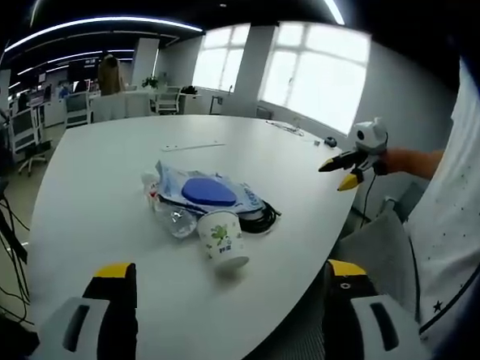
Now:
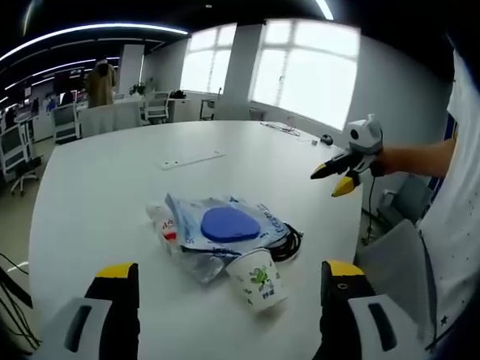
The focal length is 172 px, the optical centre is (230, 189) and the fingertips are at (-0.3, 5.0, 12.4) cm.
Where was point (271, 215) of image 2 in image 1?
[250, 191]
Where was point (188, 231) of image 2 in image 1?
[169, 189]
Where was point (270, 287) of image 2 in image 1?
[227, 243]
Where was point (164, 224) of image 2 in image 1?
[152, 185]
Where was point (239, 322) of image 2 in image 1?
[203, 280]
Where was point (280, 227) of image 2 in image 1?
[255, 201]
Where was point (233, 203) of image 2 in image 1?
[217, 178]
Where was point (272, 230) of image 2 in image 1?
[247, 202]
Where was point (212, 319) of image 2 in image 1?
[177, 271]
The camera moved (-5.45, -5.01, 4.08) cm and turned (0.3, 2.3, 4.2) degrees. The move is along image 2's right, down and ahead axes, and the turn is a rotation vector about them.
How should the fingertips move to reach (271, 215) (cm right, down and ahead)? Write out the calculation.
Match in image 1: (250, 191)
Lens distortion: small
Corrected for the turn = (250, 191) rotated by (-0.3, -2.3, -4.2) degrees = (243, 191)
Parallax in x = 243 - 271 = -28 px
Pixels from centre = 243 - 230 = 13 px
Depth = (focal length × move right - pixels from centre × move ahead) / parallax = (172 × (-5.45) - 13 × 4.08) / (-28) = (-937.4 - 53.04) / (-28) = -990.44 / (-28) = 35.4 cm
Right of the camera ≈ 8.7 cm
Down from the camera ≈ 5.4 cm
Offset = (right, down, depth) - fingertips = (8.7, 5.4, 35.4) - (-0.3, 5.0, 12.4) = (9.0, 0.4, 23.0) cm
Between the fingers? no
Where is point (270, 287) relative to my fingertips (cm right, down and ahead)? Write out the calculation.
Match in image 1: (227, 243)
Lens distortion: too large to triangulate
Depth ≈ 19.1 cm
Right of the camera ≈ 5.2 cm
Down from the camera ≈ 12.6 cm
Offset = (right, down, depth) - fingertips = (5.2, 12.6, 19.1) - (-0.3, 5.0, 12.4) = (5.5, 7.6, 6.7) cm
Between the fingers? no
